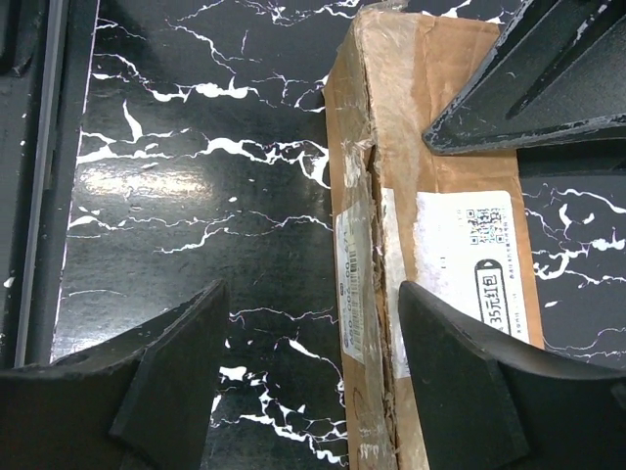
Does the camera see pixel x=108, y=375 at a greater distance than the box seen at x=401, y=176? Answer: no
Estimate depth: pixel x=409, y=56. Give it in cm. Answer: 16.9
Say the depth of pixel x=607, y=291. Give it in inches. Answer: 10.4
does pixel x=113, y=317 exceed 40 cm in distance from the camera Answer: no
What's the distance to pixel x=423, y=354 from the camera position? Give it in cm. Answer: 11.3
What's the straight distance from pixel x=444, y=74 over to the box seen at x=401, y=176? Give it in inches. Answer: 2.1
